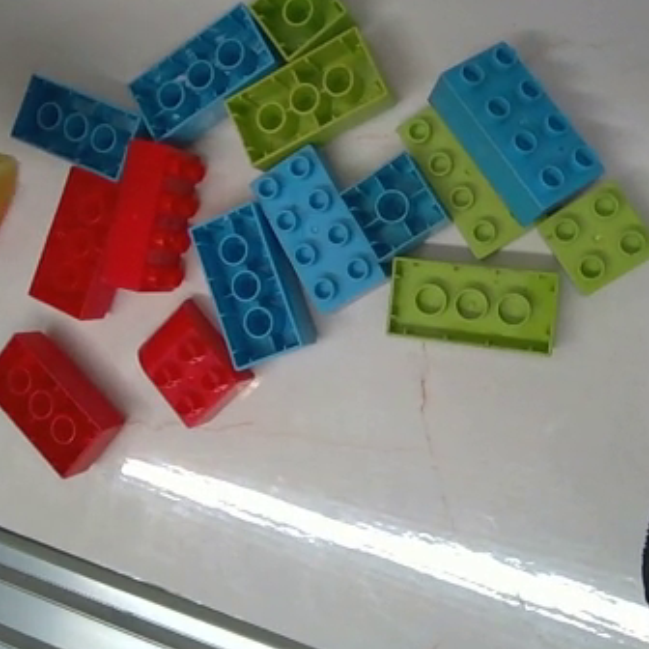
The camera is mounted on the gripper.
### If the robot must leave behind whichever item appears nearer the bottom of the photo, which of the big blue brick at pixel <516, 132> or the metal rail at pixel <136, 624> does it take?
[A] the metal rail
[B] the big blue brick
[B]

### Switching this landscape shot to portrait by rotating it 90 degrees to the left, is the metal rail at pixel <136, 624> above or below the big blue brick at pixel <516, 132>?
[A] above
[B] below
[B]

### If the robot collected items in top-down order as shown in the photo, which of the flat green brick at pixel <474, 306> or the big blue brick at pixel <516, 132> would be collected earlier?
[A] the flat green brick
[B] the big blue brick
[B]

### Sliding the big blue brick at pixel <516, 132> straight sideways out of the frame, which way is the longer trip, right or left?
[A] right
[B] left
[B]

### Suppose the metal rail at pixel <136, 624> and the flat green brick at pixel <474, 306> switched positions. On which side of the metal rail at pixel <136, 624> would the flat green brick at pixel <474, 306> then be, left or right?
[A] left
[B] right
[A]

